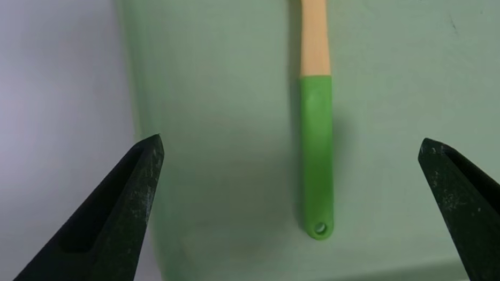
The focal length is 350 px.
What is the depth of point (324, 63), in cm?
15.5
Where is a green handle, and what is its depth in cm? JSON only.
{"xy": [315, 84], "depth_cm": 15.4}
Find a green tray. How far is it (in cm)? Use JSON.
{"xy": [469, 42], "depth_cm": 16.9}
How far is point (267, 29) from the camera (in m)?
0.166
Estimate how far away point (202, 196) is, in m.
0.168
